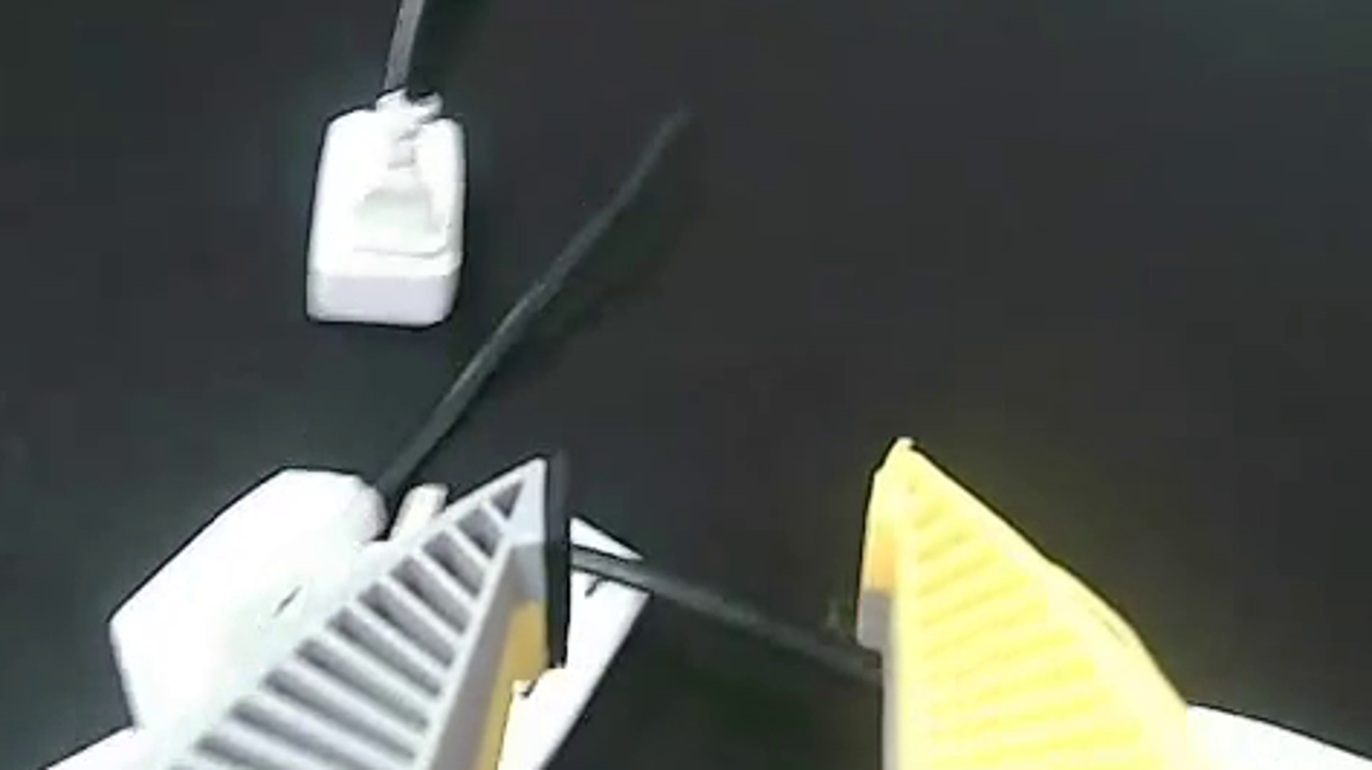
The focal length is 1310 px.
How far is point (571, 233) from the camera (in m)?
0.32
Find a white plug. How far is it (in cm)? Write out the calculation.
Pixel: (383, 256)
Endpoints: (314, 203), (461, 214)
Apparent size = sqrt((461 - 314)^2 + (214 - 203)^2) = 147 px
True size: about 3.3 cm
Depth = focal length * true size / apparent size = 1310 * 3.3 / 147 = 29.4 cm
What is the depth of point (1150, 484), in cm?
31.0
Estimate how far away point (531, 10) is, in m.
0.37
